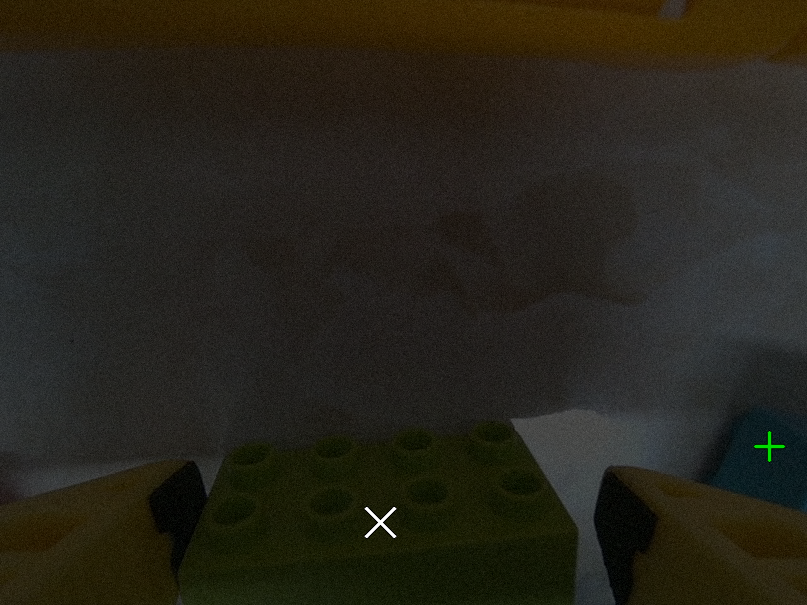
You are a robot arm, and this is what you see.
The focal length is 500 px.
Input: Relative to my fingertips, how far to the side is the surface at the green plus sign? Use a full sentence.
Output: Compared with the fingertips, the surface at the green plus sign sits off to the side by 77 mm right.
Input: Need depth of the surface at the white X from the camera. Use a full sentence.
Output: Looking through the camera, the surface at the white X is about 85 mm away.
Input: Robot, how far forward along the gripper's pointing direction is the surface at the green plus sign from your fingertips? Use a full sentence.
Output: Depth-wise, along the approach, the surface at the green plus sign lies in front of the fingers by 10 mm.
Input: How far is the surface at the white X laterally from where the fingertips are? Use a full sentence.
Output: The left/right gap between the gripper fingers and the surface at the white X measures 3 mm left.
